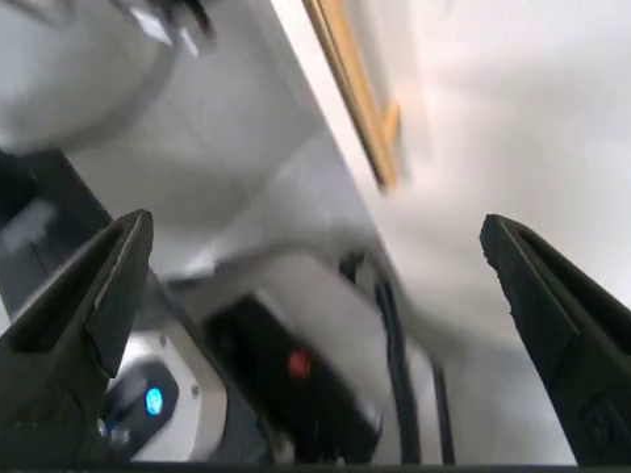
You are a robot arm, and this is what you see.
pixel <258, 264> depth beyond pixel <96, 130> ... 21.6 cm.
pixel <247, 338> camera depth ... 66.0 cm.
direct distance pixel <258, 264>–pixel <96, 130> ... 38.4 cm.
viewer distance to pixel <257, 318> ... 69.0 cm.
d(pixel <247, 338>, pixel <239, 312>) ... 5.4 cm.
camera-to-pixel <239, 312> distance ... 69.7 cm.
